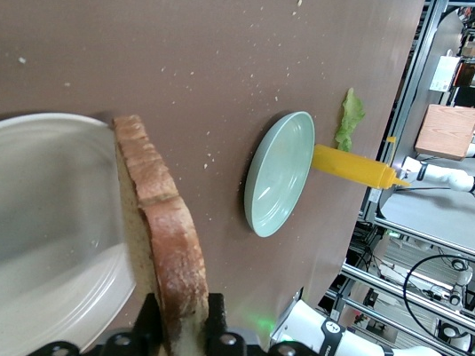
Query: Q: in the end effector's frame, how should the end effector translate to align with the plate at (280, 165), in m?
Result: 0.129 right and 0.056 up
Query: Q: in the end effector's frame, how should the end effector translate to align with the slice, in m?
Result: 0.003 left and 0.042 up
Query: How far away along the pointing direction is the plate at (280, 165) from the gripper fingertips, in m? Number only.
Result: 0.394
